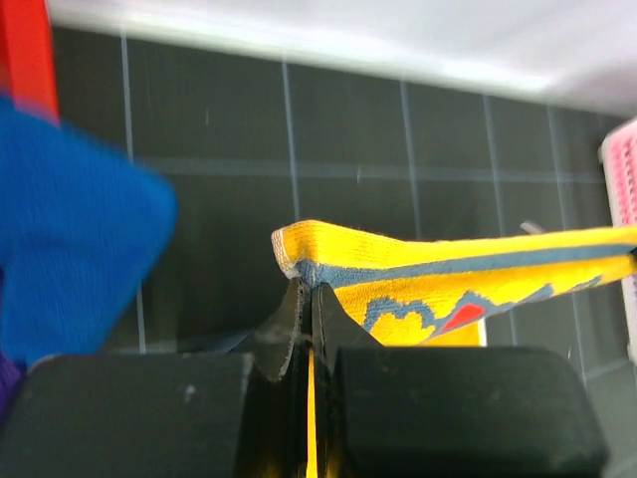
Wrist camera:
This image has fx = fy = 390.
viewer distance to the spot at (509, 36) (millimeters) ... 320
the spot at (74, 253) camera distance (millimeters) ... 140
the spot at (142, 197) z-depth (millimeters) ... 156
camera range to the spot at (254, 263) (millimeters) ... 258
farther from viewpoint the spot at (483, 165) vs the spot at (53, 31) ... spot at (483, 165)
